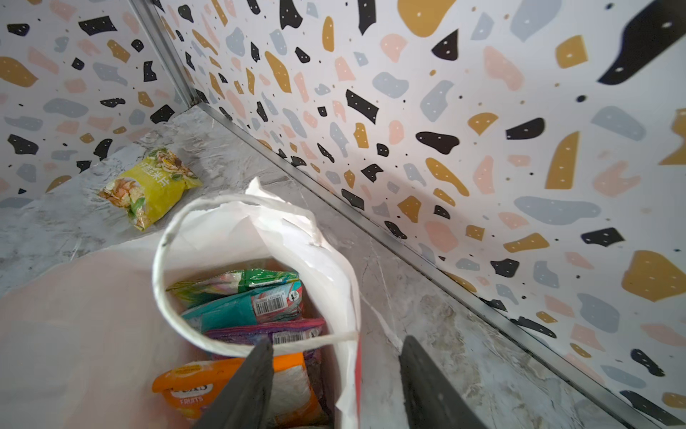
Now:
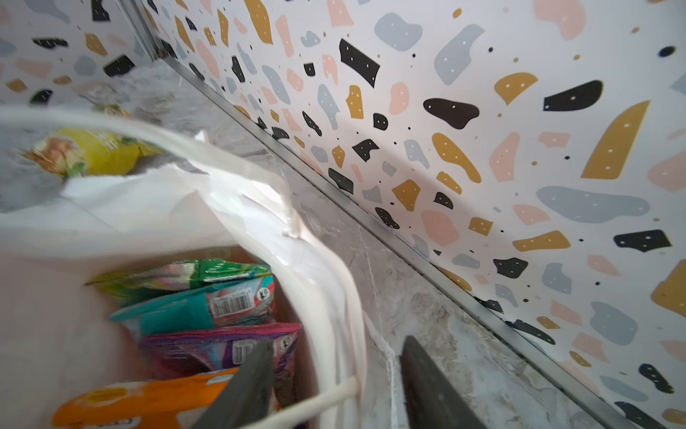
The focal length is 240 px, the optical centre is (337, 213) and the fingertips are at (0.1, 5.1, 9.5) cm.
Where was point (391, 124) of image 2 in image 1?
[391, 152]
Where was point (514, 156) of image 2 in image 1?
[491, 174]
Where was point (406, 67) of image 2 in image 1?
[399, 109]
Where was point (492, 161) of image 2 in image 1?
[475, 178]
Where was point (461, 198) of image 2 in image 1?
[456, 209]
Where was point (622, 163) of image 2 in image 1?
[572, 176]
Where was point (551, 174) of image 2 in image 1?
[522, 187]
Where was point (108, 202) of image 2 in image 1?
[193, 227]
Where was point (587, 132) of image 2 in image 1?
[541, 154]
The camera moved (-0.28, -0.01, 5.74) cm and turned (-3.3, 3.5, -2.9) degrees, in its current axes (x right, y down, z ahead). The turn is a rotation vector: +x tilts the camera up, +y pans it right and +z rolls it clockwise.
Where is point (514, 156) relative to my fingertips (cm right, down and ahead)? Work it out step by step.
Match in image 1: (491, 174)
Lens distortion: small
With the camera's turn undone = (491, 174) rotated by (3.3, -3.5, 2.9) degrees = (474, 169)
Parallax in x = 474 - 514 = -40 px
Pixels from centre = 474 - 337 = 137 px
Depth = (focal length * move right - pixels from centre * move ahead) / parallax = (240 * (-0.28) - 137 * 5.74) / (-40) = (-67.2 - 786.38) / (-40) = -853.58 / (-40) = 21.3 cm
Right of the camera ≈ 15.7 cm
Down from the camera ≈ -4.7 cm
From the fingertips = (right, down, depth) - fingertips = (15.7, -4.7, 21.3) - (0.1, 5.1, 9.5) = (15.6, -9.8, 11.8) cm
Between the fingers? no
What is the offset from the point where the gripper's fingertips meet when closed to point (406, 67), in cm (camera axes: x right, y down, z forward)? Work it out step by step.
Match in image 1: (399, 109)
Lens distortion: small
With the camera's turn undone = (399, 109) rotated by (3.3, -3.5, 2.9) degrees = (391, 97)
Parallax in y = 97 - 67 = 30 px
Pixels from centre = 97 - 213 = -116 px
Depth = (focal length * move down - pixels from centre * move ahead) / parallax = (240 * (-0.01) - (-116) * 5.74) / 30 = (-2.4 - (-665.84)) / 30 = 663.44 / 30 = 22.1 cm
Right of the camera ≈ 6.3 cm
Down from the camera ≈ -12.5 cm
From the fingertips = (right, down, depth) - fingertips = (6.3, -12.5, 22.1) - (0.1, 5.1, 9.5) = (6.2, -17.6, 12.6) cm
Between the fingers? no
